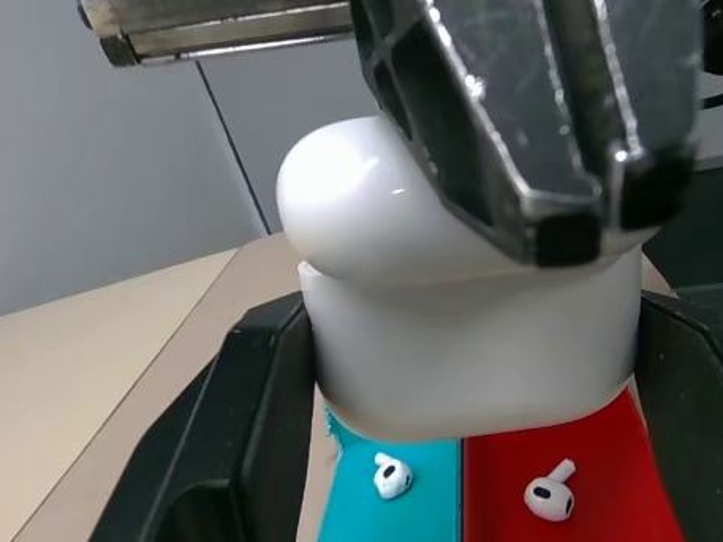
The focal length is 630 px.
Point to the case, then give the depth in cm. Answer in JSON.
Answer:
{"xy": [461, 326], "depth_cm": 8.4}

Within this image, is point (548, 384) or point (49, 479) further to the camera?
point (49, 479)

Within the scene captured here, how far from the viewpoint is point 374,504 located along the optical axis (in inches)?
10.49

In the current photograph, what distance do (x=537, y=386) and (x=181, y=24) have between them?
75 millimetres

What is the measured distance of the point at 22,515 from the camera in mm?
361

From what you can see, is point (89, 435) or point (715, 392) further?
point (89, 435)

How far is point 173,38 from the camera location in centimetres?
9.7

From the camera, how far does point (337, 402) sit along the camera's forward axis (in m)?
0.094

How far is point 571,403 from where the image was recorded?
3.46 inches

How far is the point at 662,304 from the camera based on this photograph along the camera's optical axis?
0.274 feet

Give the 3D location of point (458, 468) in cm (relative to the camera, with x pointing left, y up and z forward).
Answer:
(-3.5, -7.2, 22.5)

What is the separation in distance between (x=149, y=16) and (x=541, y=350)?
0.075m

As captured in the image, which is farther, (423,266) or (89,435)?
(89,435)

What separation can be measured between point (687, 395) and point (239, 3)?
8.3 cm

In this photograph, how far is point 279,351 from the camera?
0.252ft

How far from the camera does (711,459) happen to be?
0.068 m

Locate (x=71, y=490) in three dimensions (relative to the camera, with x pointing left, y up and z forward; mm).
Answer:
(165, -126, 368)

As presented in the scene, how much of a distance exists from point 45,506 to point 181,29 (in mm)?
349
